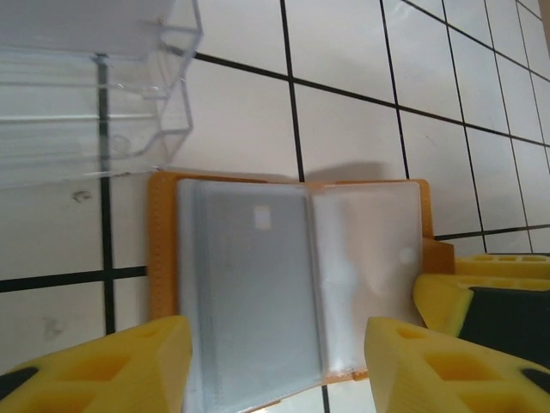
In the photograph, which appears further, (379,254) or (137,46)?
(379,254)

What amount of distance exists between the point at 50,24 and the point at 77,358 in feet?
0.30

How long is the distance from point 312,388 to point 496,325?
0.09 metres

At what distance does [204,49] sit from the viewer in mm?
167

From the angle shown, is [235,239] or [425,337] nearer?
[425,337]

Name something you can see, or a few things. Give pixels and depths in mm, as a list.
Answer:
- open card holder [292, 274]: 161 mm

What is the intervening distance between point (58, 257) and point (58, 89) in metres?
0.06

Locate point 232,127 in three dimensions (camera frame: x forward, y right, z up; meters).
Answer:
(0.169, -0.020, 0.040)

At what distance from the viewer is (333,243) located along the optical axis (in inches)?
6.88

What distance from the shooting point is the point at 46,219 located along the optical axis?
4.71 inches

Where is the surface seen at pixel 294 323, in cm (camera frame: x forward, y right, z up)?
(15.8, 1.0, -5.3)

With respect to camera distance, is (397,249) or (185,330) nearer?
(185,330)

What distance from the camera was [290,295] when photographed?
0.16 m

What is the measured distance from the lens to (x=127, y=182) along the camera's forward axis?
0.449 feet

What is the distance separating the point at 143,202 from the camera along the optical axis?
0.14 metres

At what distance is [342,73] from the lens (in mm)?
223

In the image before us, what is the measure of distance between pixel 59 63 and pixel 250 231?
9.6 centimetres

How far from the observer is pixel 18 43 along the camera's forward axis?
10.3 cm
